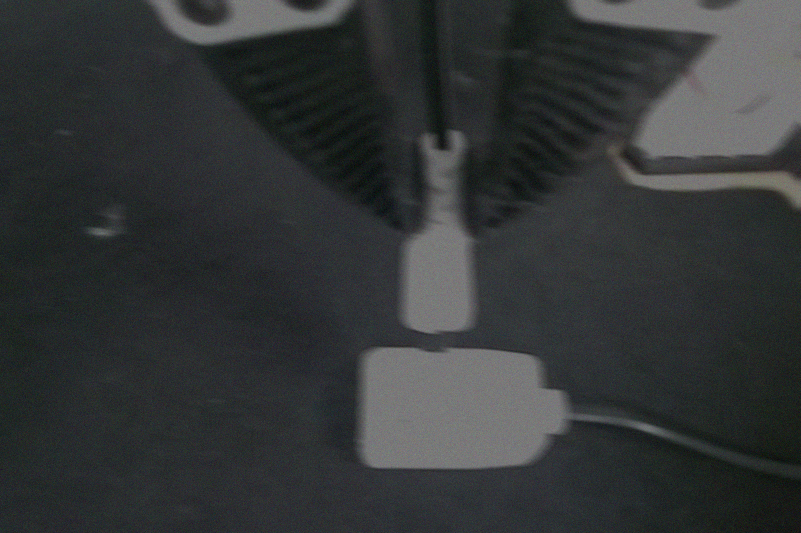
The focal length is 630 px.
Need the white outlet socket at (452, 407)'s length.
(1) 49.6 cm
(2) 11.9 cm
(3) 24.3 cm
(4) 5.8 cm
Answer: (4)
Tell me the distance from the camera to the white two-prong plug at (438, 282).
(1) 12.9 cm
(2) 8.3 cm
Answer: (1)
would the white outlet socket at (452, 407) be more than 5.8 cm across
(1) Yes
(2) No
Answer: (2)
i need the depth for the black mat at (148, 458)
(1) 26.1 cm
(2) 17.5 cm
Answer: (2)
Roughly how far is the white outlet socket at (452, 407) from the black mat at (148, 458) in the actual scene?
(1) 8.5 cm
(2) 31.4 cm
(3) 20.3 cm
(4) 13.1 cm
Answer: (1)
